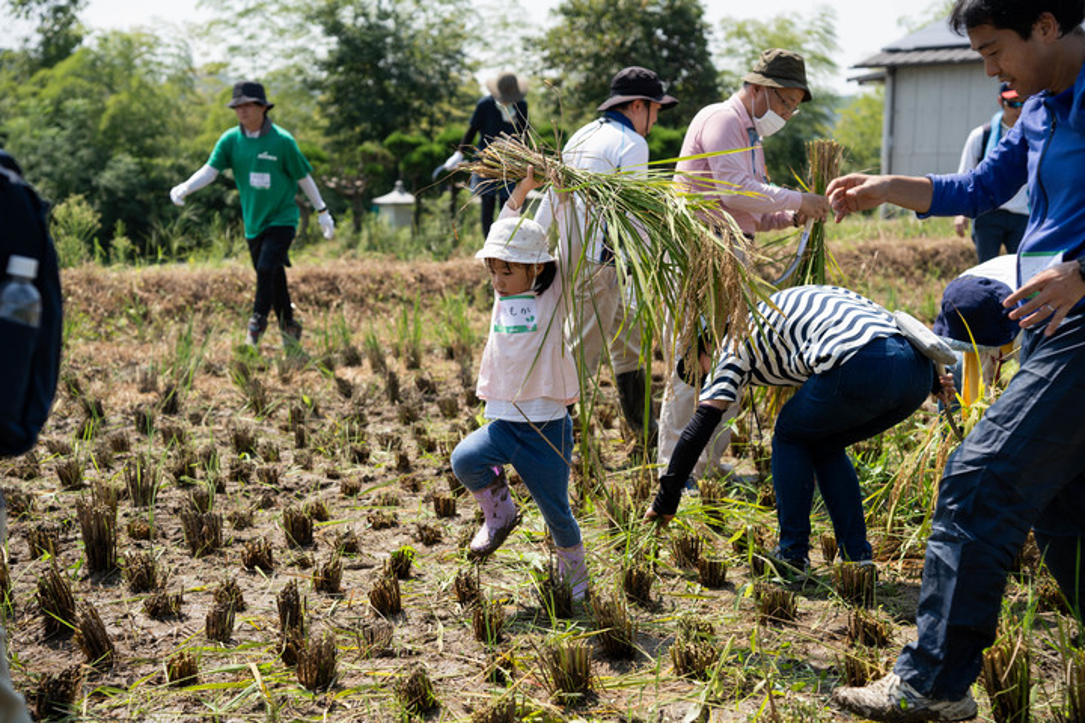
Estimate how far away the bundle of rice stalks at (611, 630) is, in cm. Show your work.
Endpoints: (611, 592), (629, 660)
Real size ≈ 20.3 cm
Size in pixels = √((629 − 611)² + (660 − 592)²) = 70 px
Focal length ≈ 960 px
Depth = focal length × real size / size in pixels = 960 × 20.3 / 70 = 278.4 cm
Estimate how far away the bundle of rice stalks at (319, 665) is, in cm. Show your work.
Endpoints: (316, 637), (316, 690)
Real size ≈ 14.4 cm
Size in pixels = 690 − 637 = 53 px
Depth = focal length × real size / size in pixels = 960 × 14.4 / 53 = 260.8 cm
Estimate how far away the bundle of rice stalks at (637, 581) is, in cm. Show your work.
Endpoints: (637, 562), (637, 604)
Real size ≈ 13.6 cm
Size in pixels = 604 − 562 = 42 px
Depth = focal length × real size / size in pixels = 960 × 13.6 / 42 = 310.9 cm
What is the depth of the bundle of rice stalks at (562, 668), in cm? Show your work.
Endpoints: (565, 639), (565, 705)
Real size ≈ 17.4 cm
Size in pixels = 705 − 639 = 66 px
Depth = focal length × real size / size in pixels = 960 × 17.4 / 66 = 253.1 cm
